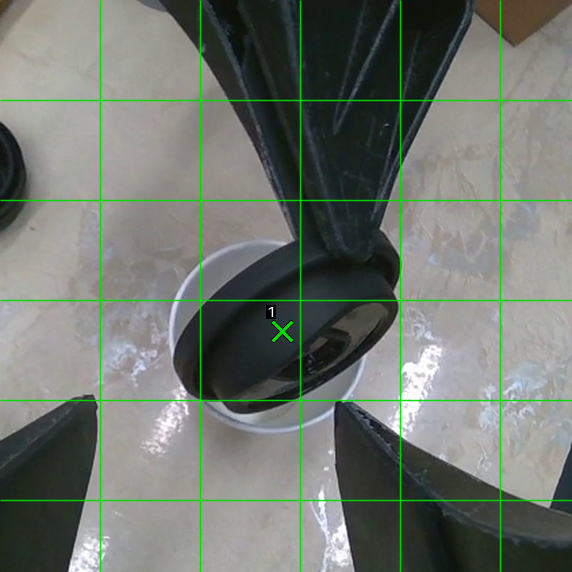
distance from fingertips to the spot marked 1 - 31 millimeters.
